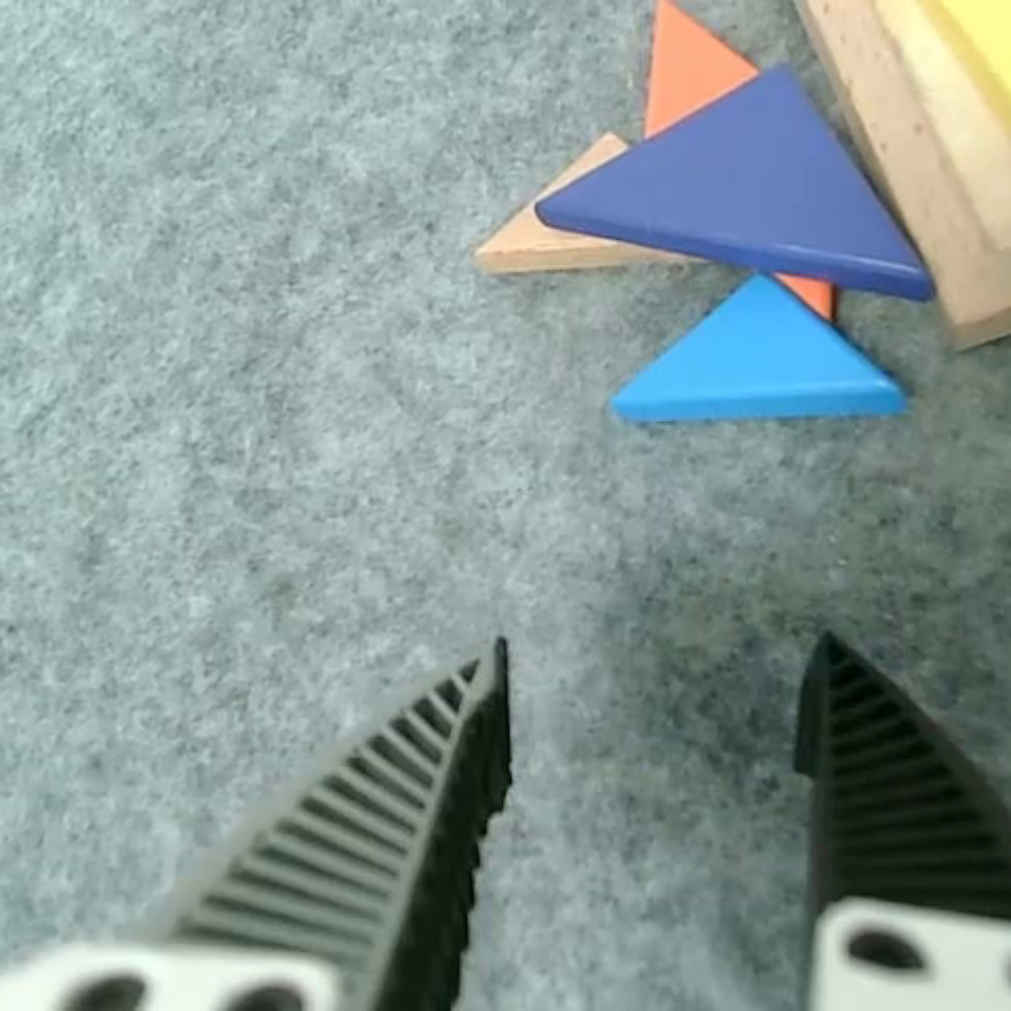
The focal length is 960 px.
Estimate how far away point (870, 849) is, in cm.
9.4
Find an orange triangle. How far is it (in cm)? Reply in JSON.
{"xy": [694, 68], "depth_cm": 16.0}
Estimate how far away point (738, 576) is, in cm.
14.4
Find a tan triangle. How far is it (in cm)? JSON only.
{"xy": [525, 247], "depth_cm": 16.1}
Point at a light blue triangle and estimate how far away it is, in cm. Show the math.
Location: (763, 357)
Edge pixels: (755, 277), (759, 416)
Apparent size = sqrt((759 - 755)^2 + (416 - 277)^2) = 139 px
True size ≈ 2.2 cm
Depth = focal length * true size / apparent size = 960 * 2.2 / 139 = 15.2 cm
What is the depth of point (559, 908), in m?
0.139
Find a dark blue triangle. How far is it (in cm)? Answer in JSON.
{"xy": [750, 184], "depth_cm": 14.5}
